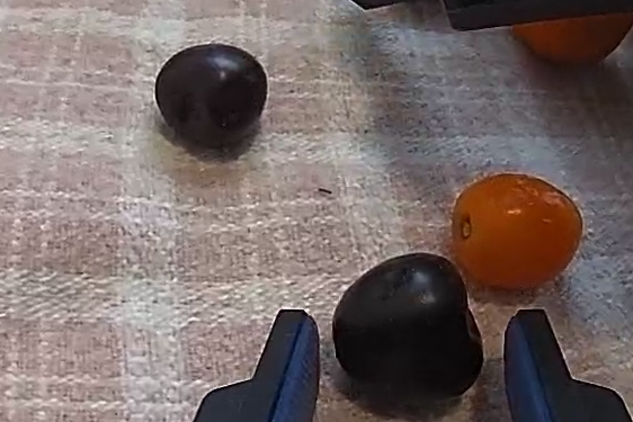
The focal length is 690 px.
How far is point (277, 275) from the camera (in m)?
0.135
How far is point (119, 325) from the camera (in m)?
0.118
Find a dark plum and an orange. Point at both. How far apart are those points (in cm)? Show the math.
Dark plum: pixel (210, 87), depth ≈ 14.4 cm
Orange: pixel (516, 229), depth ≈ 13.5 cm
Offset across the image ≈ 7.0 cm
Depth offset = 14.4 − 13.5 = 0.9 cm
Total distance = √(offset across the image² + depth offset²) = √(7.0² + 0.9²) = 7.1 cm
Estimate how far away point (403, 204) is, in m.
0.155
